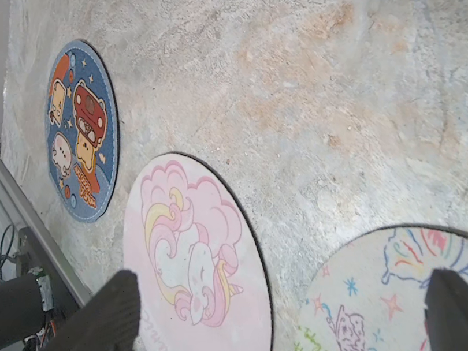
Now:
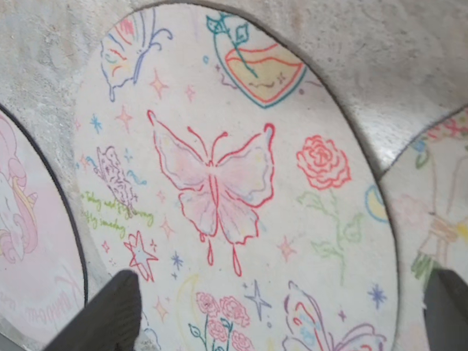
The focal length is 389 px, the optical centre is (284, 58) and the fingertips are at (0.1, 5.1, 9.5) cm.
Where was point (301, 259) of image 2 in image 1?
out of view
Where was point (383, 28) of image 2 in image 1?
out of view
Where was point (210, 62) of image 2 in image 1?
out of view
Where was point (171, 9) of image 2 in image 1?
out of view
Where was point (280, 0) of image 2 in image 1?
out of view
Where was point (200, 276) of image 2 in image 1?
out of view
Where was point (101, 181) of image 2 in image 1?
[331, 333]
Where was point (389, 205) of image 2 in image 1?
out of view
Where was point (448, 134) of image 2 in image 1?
out of view
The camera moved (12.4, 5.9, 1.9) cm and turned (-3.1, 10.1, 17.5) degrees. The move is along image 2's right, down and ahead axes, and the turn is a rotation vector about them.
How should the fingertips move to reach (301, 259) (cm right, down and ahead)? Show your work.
Same point in image 1: out of view, so can't triangulate
Depth ≈ 15.3 cm
Right of the camera ≈ 0.7 cm
Down from the camera ≈ 7.4 cm
Offset = (right, down, depth) − fingertips = (0.7, 7.4, 15.3) − (0.1, 5.1, 9.5) = (0.6, 2.3, 5.8) cm
Between the fingers? no
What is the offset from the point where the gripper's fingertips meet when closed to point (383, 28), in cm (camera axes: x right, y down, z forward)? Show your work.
Same point in image 1: out of view, so can't triangulate
Depth ≈ 11.9 cm
Right of the camera = (x − centre x) × depth ÷ focal length = (383 − 284) × 11.9 ÷ 389 = 3.0 cm
Down from the camera = (y − centre y) × depth ÷ focal length = (28 − 58) × 11.9 ÷ 389 = -0.9 cm
Offset = (right, down, depth) − fingertips = (3.0, -0.9, 11.9) − (0.1, 5.1, 9.5) = (2.9, -6.0, 2.4) cm
Between the fingers? no
